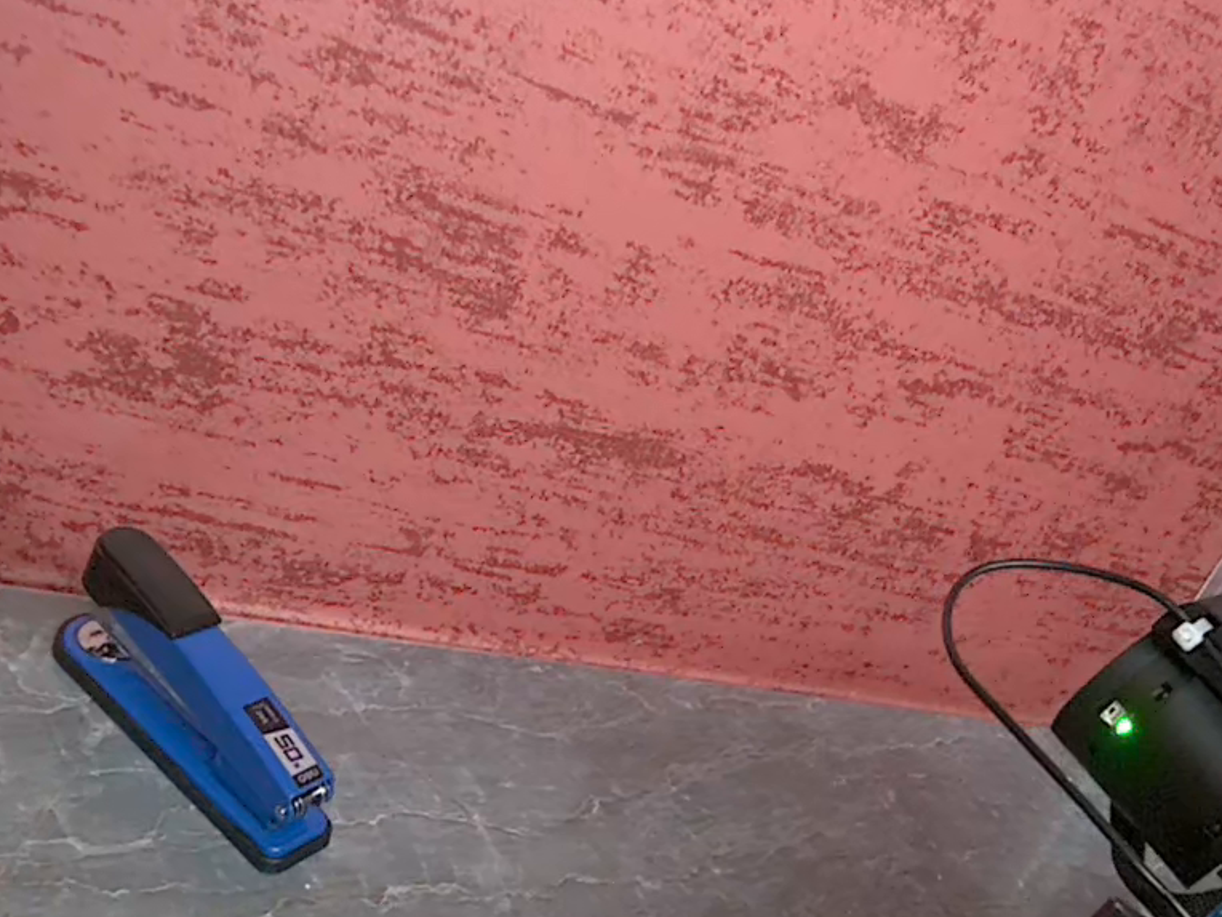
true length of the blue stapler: 5.7 inches.
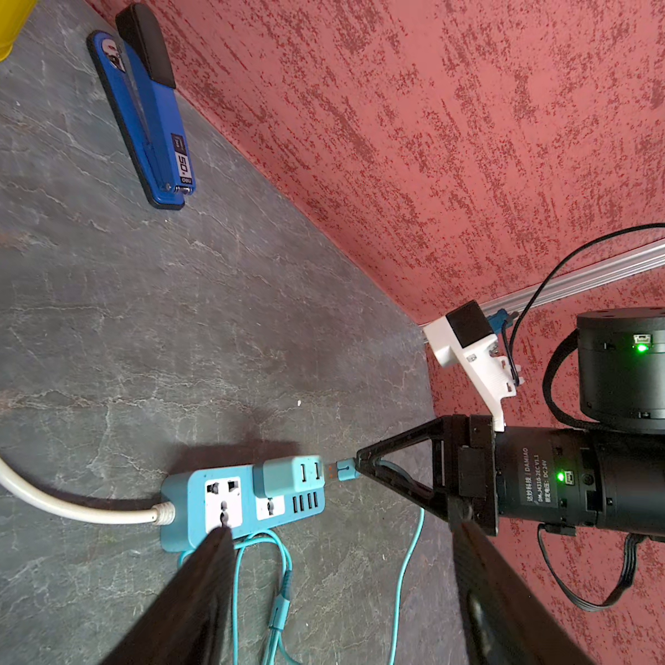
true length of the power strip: 4.3 inches.
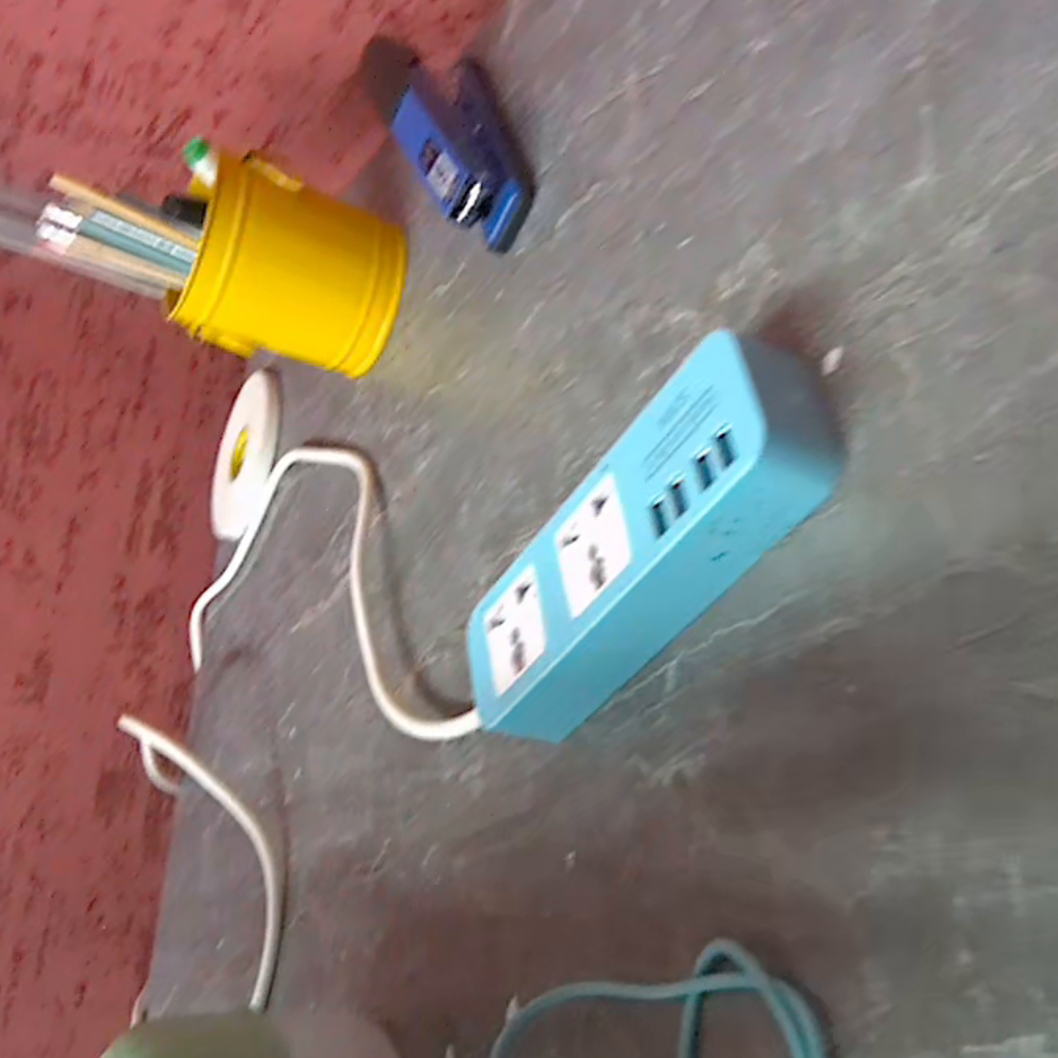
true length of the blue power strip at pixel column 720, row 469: 6.2 inches.
